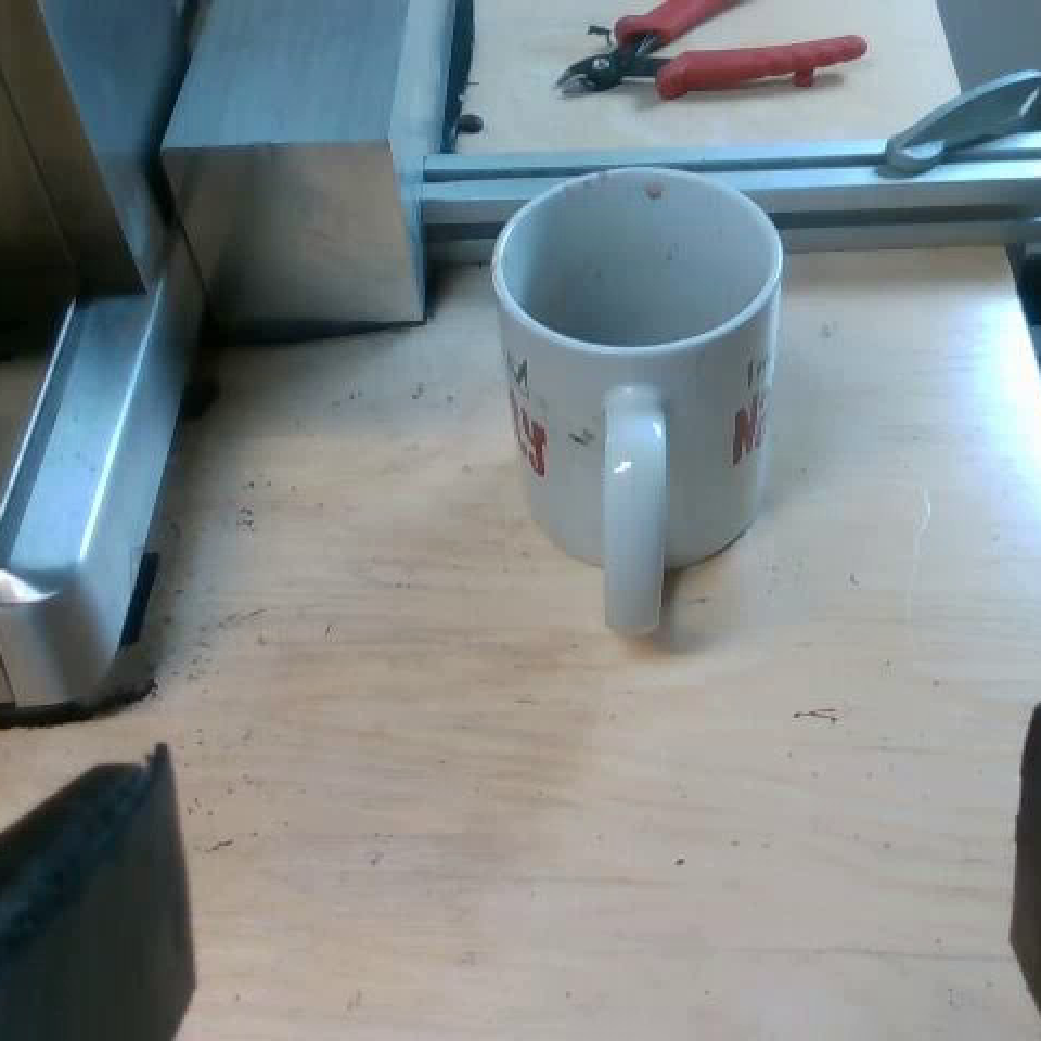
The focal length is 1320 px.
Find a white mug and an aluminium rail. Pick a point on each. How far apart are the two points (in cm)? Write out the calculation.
White mug: pixel (638, 380), depth ≈ 35.9 cm
Aluminium rail: pixel (827, 191), depth ≈ 49.8 cm
Offset across the image ≈ 11.6 cm
Depth offset = 49.8 - 35.9 = 13.9 cm
Straight-line distance = √(offset across the image² + depth offset²) = √(11.6² + 13.9²) = 18.1 cm
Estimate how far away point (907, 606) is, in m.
0.408
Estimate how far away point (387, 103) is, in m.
0.460
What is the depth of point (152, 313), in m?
0.442
